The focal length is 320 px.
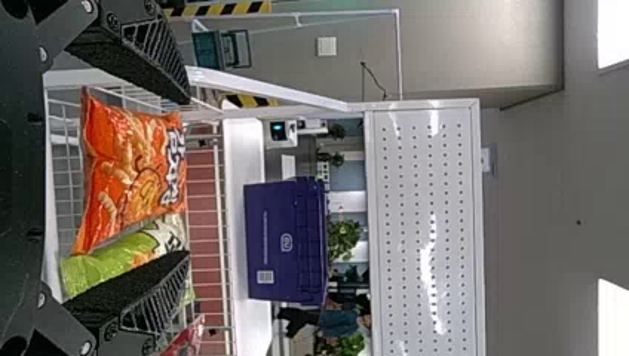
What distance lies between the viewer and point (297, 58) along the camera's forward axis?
223.8 cm

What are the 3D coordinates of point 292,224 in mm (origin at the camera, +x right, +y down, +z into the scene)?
(-91, 202, 1352)

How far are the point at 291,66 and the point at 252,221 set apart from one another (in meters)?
1.303

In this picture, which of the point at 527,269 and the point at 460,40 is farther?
the point at 527,269

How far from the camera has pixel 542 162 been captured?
2.353 m

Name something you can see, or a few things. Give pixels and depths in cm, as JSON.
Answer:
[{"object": "orange snack bag", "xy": [129, 174], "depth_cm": 35.6}, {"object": "green snack bag", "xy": [112, 258], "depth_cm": 34.4}]

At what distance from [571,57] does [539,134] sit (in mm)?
570

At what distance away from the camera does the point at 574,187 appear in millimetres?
2037

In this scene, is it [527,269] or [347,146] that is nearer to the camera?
[527,269]

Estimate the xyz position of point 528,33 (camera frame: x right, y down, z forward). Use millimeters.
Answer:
(1411, -945, 2094)

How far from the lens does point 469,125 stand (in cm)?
57.8

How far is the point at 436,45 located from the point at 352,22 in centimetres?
58.8

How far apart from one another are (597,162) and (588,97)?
0.398 metres

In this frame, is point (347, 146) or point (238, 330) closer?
point (238, 330)

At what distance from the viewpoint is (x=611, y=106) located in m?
1.749

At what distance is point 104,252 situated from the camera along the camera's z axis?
34.3 centimetres

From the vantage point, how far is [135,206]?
0.380 metres

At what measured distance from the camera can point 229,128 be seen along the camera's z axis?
1.226 metres
